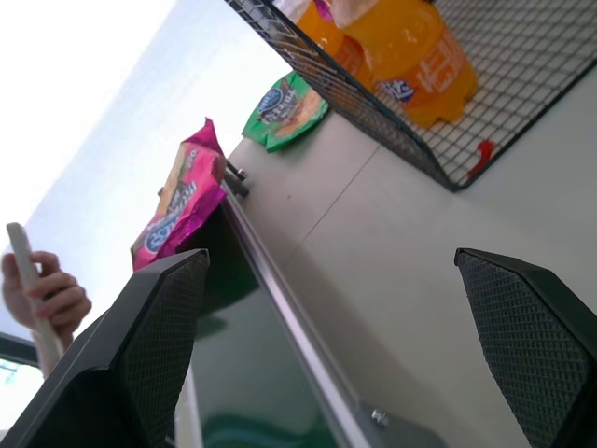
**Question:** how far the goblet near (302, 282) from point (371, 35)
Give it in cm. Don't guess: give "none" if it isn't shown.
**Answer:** none

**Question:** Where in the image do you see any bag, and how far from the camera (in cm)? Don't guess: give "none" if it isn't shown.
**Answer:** (178, 200), 38.0 cm

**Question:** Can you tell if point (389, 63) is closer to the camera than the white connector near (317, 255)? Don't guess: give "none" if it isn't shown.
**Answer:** none

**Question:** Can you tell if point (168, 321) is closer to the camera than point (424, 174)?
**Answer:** yep

